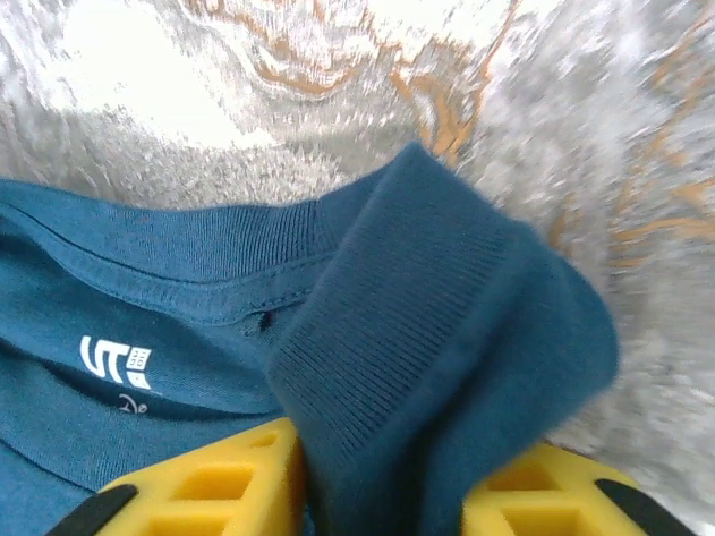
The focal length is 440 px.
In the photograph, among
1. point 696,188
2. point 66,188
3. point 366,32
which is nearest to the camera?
point 696,188

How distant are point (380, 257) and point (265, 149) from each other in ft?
0.23

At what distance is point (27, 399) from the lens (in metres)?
0.15

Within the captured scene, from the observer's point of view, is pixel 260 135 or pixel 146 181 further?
pixel 146 181

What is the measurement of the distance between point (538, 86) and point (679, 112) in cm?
2.9

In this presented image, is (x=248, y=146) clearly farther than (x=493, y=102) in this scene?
Yes

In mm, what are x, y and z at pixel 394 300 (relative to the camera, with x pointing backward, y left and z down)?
(-78, -7, 6)

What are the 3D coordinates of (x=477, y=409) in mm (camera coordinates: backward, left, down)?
(-70, -19, 22)

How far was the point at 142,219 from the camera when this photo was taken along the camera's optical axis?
0.412 feet

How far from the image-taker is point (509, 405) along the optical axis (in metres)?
0.07

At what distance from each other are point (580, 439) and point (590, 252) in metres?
0.04

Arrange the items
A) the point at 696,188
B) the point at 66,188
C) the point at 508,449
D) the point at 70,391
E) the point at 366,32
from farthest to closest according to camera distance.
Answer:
the point at 66,188
the point at 70,391
the point at 366,32
the point at 696,188
the point at 508,449

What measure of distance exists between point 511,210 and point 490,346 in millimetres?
46

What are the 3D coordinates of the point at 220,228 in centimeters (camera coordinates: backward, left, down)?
(-11.8, 3.7, -1.1)

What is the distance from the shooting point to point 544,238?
0.337ft

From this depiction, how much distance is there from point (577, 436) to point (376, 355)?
0.06 m

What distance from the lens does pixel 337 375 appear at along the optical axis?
3.04 inches

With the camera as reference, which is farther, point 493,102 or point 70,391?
point 70,391

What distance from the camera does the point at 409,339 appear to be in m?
0.07

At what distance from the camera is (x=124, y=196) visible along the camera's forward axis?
0.527 ft

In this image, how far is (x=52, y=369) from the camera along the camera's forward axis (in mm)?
148

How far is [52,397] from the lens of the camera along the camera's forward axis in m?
0.14

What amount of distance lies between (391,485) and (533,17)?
0.10 meters
